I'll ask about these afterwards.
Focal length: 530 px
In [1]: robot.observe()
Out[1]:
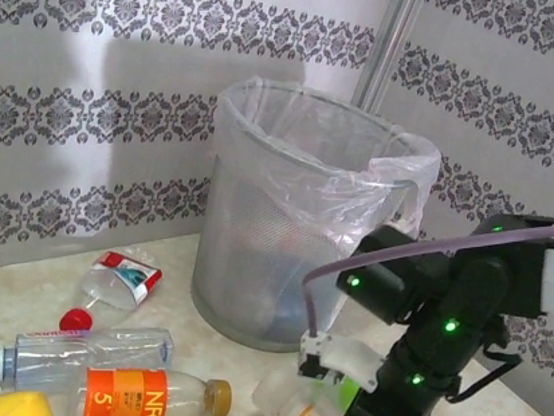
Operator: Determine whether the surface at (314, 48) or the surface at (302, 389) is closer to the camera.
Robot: The surface at (302, 389).
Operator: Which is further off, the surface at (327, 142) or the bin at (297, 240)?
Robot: The surface at (327, 142).
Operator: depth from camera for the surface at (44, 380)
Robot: 532 mm.
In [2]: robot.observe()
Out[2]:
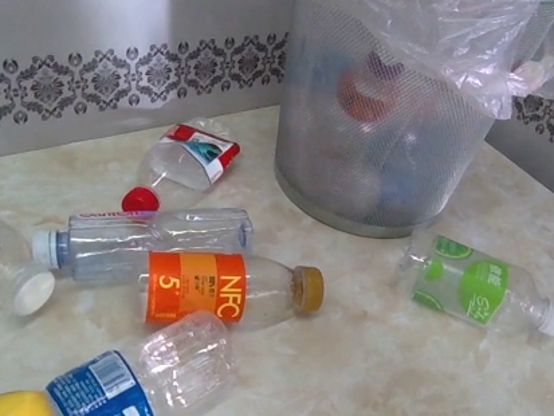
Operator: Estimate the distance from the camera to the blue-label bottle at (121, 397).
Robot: 329 mm.
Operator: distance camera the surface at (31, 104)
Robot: 557 mm.
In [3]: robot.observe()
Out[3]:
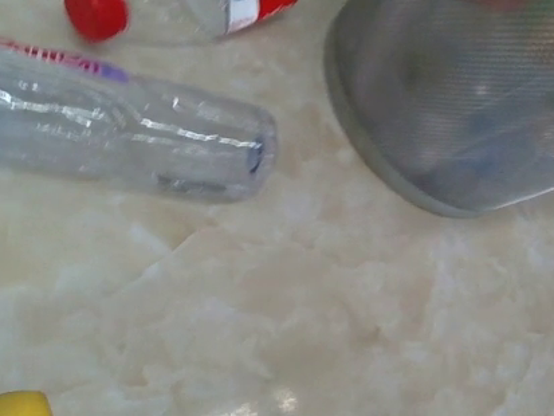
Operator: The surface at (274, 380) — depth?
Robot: 299 mm.
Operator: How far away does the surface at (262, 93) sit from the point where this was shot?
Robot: 371 mm.
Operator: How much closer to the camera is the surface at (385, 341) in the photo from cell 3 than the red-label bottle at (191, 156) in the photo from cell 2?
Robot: 217 mm.
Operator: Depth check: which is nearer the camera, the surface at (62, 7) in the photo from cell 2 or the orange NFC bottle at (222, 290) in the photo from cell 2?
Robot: The orange NFC bottle at (222, 290) in the photo from cell 2.
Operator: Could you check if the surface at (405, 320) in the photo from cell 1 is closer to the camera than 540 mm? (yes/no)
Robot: Yes.
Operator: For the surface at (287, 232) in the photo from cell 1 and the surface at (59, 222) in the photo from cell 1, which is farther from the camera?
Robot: The surface at (59, 222) in the photo from cell 1.
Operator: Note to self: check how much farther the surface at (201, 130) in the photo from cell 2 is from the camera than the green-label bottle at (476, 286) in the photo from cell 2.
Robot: 145 mm.
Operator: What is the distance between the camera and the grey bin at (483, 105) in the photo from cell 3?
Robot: 303 mm.
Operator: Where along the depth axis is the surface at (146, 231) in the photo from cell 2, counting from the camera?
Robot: 460 mm.
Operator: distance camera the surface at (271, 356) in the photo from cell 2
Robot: 438 mm.
